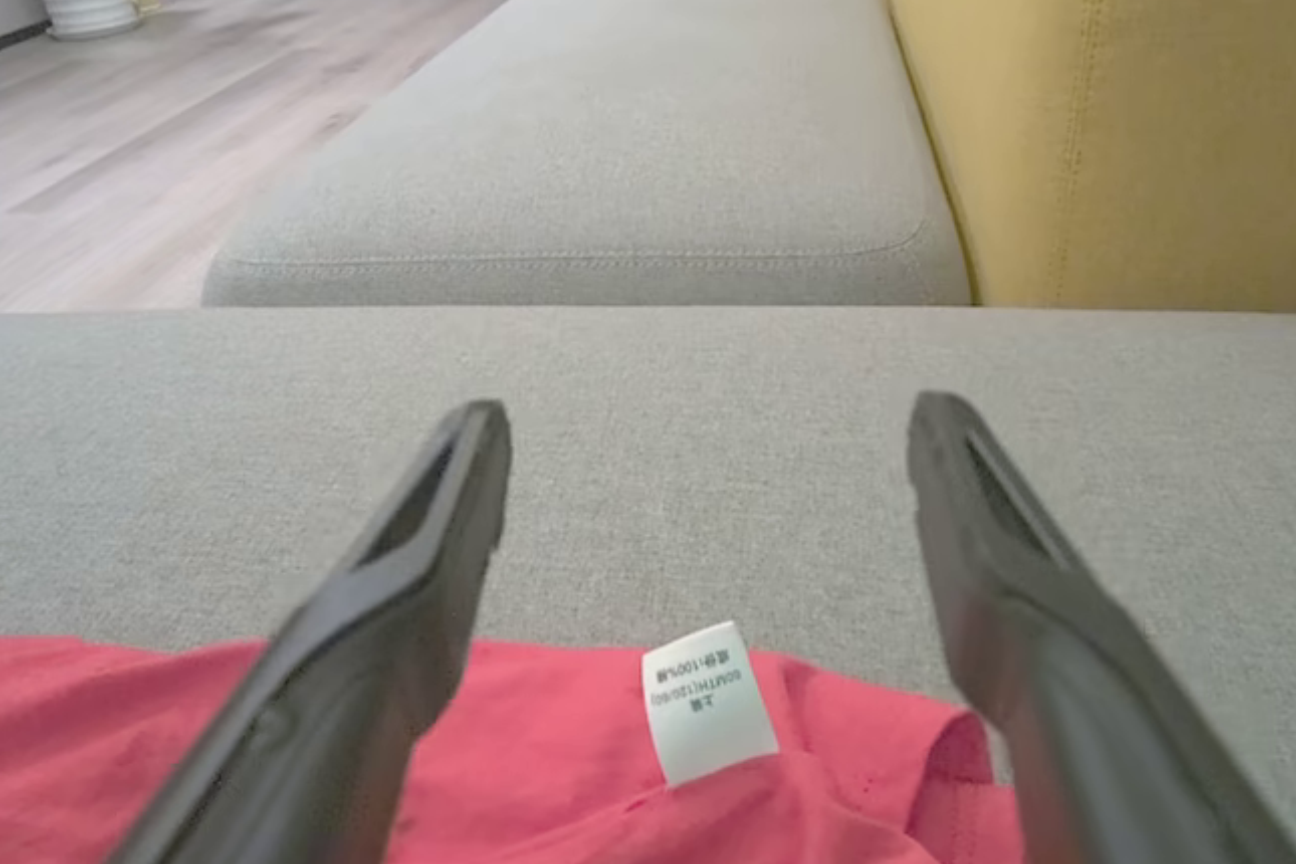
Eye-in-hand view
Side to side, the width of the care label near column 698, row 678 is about 1.0 inches.
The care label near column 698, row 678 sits 8.7 inches from the camera.
